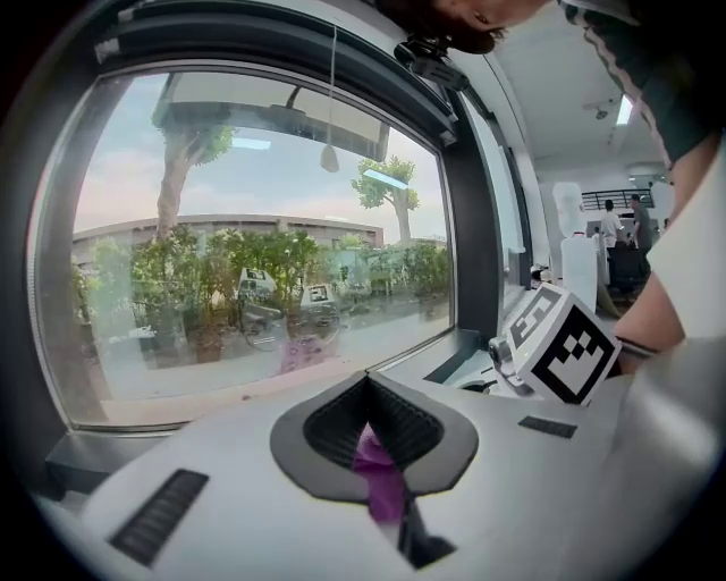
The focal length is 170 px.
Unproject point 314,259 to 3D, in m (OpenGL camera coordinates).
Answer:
(-0.076, 0.046, -0.256)

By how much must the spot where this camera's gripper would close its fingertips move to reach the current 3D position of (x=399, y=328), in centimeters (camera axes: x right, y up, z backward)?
(7.0, -3.2, -25.3)

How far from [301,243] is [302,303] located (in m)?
0.090

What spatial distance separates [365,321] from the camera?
0.313 metres

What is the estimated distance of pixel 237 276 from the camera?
19.5 centimetres

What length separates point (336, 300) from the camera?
0.916 feet

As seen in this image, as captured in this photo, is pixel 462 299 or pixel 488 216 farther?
pixel 462 299

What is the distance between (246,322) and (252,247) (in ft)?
0.332

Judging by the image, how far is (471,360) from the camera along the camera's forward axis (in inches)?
14.49

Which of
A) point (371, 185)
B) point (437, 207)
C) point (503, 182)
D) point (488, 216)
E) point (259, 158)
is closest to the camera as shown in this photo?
point (259, 158)

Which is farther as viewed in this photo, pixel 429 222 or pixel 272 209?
pixel 429 222

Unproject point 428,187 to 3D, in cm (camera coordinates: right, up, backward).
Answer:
(17.6, 27.9, -41.4)

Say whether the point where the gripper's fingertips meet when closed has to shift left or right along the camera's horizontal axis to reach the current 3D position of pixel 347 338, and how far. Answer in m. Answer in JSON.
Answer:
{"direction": "left", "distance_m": 0.036}

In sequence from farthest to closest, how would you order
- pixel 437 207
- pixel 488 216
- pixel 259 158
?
pixel 437 207 → pixel 488 216 → pixel 259 158

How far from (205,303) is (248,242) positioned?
0.322 ft

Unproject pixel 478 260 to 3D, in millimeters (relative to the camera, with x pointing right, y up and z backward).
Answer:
(302, 77, -402)

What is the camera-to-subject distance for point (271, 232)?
0.217 meters

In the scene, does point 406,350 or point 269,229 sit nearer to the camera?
point 269,229

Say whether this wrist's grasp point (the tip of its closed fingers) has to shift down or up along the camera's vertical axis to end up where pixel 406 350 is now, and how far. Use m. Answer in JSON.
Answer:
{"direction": "down", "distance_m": 0.085}

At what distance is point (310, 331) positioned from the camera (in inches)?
10.00

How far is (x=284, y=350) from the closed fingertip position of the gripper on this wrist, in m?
0.177

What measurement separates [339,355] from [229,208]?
27.9cm

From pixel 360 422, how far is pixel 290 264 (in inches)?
8.41

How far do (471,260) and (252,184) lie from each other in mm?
504

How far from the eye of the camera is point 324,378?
26.4 cm

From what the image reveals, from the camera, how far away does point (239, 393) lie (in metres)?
0.188

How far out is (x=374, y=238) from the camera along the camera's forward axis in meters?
0.320
